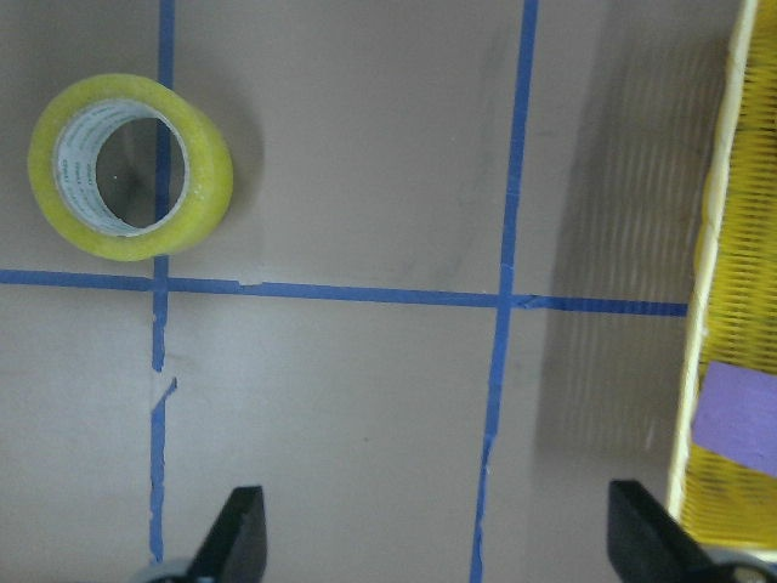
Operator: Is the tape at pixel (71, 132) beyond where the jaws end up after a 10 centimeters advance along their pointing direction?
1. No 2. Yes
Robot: 2. Yes
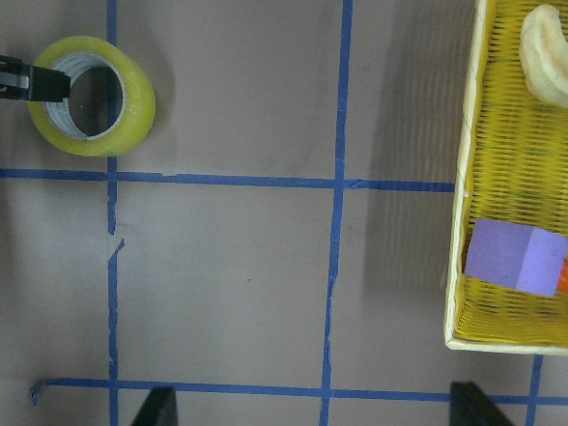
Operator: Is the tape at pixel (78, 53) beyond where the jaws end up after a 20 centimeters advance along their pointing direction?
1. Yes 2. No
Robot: 1. Yes
